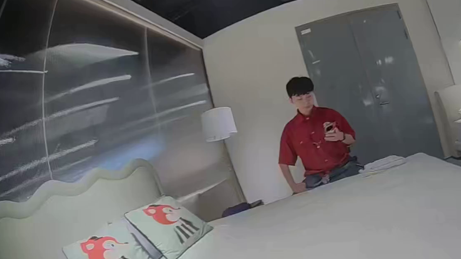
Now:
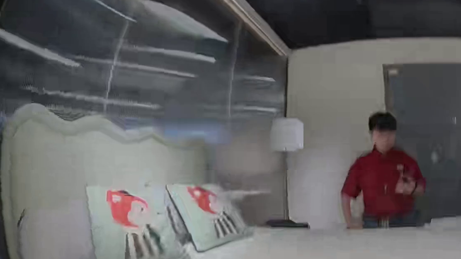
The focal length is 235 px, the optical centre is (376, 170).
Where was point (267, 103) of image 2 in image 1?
[192, 98]
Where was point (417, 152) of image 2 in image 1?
[346, 101]
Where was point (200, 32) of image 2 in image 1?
[110, 55]
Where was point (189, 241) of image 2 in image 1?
[160, 256]
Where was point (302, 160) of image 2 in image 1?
[240, 142]
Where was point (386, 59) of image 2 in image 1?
[296, 21]
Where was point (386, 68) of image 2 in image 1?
[298, 30]
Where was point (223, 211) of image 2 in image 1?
[180, 218]
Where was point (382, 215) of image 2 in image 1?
[321, 173]
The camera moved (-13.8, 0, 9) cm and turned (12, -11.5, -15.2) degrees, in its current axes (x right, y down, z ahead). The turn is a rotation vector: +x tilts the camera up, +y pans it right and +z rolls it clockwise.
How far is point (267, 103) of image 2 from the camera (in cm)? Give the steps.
In image 1: (192, 98)
Lens distortion: too large to triangulate
Depth by eye ≈ 259.9 cm
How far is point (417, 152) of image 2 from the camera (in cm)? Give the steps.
In image 1: (346, 101)
Lens distortion: small
Corrected for the turn = (346, 101) rotated by (-12, 11.5, 15.2) degrees = (405, 153)
Shift in x = 405 - 417 = -12 px
Pixels from centre = 405 - 376 = 29 px
Depth = (focal length · move right - pixels from centre · move ahead) / shift = (235 · (-13.8) - 29 · 9) / (-12) = (-3243 - 261) / (-12) = -3504 / (-12) = 292.0 cm
